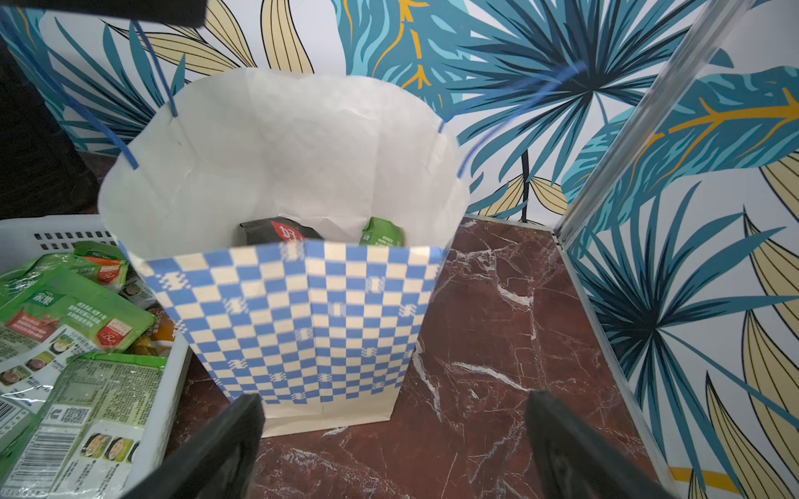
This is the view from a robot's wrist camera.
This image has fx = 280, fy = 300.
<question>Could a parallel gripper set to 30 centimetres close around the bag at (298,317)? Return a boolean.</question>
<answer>true</answer>
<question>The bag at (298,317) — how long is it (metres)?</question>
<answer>about 0.302 metres</answer>
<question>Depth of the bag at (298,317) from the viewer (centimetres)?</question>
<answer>about 18.2 centimetres</answer>
